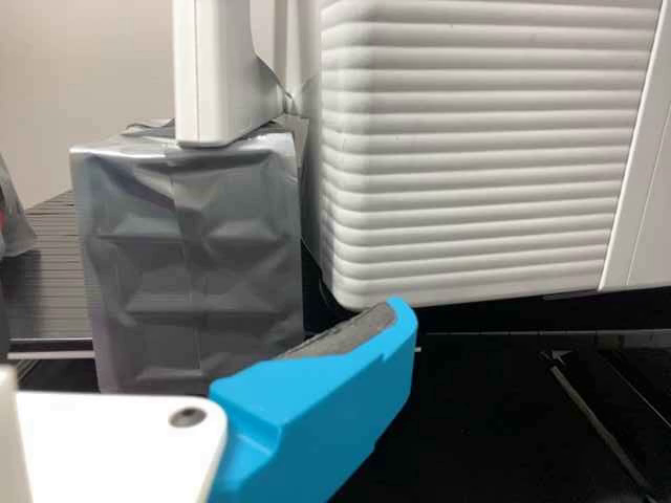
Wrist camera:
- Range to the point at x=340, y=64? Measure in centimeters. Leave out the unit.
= 17.4
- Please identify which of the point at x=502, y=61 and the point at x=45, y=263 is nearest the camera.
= point at x=502, y=61
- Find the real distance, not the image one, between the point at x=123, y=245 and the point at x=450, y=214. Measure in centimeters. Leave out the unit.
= 13.9
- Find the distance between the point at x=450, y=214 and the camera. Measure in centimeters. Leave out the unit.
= 19.3
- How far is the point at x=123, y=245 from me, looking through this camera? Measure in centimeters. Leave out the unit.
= 19.5
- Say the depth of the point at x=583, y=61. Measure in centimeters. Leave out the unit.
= 17.6
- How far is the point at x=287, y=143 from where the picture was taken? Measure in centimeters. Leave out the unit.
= 18.7
